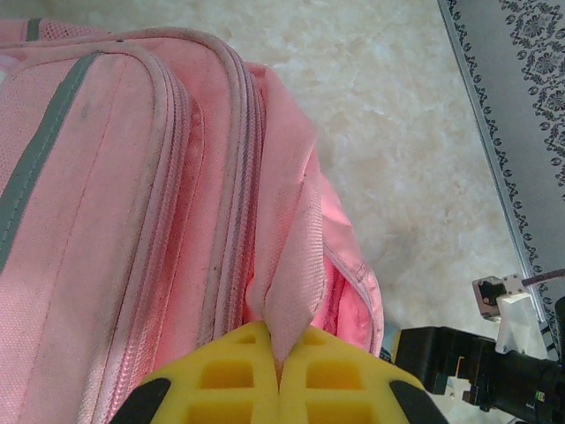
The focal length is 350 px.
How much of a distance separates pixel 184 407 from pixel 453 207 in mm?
538

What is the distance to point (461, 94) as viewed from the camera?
55.2 cm

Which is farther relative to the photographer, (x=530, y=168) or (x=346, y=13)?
(x=530, y=168)

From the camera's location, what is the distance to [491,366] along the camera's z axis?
320mm

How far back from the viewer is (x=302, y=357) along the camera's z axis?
72 mm

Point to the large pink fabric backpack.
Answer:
(132, 221)

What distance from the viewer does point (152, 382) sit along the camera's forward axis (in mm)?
63

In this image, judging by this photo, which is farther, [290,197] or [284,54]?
[284,54]

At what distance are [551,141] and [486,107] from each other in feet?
0.396

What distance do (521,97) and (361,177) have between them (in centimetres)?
33.9

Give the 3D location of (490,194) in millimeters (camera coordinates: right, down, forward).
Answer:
(340, -32, 547)

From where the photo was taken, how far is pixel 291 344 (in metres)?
0.076

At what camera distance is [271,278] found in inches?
3.51

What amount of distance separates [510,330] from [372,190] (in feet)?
0.726

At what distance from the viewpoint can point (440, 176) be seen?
0.514 metres

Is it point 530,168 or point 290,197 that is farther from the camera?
point 530,168

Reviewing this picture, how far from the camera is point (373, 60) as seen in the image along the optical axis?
496 mm

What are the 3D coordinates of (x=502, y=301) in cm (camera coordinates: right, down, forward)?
(21.8, 8.4, 33.2)
